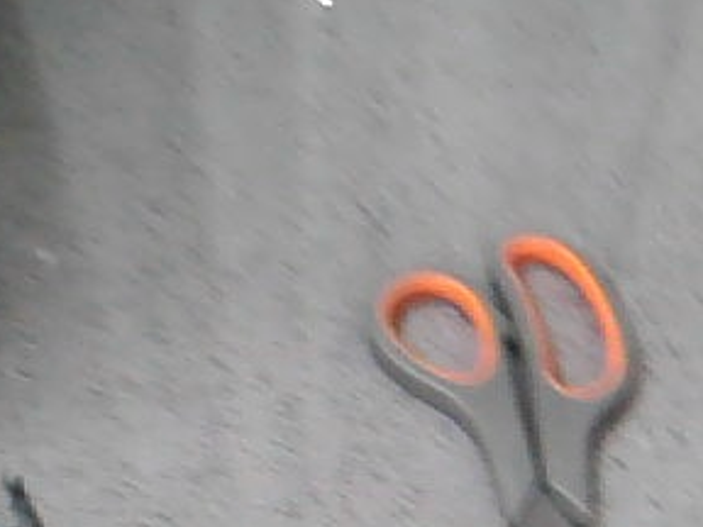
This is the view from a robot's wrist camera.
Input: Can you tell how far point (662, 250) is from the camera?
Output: ~386 mm
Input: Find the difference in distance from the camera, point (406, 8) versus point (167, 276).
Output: ~98 mm
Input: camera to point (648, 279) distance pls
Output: ~378 mm
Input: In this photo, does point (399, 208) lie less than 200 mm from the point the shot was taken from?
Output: no
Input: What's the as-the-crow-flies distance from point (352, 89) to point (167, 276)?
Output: ~110 mm
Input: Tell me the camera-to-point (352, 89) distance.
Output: ~441 mm
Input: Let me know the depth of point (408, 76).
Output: ~446 mm
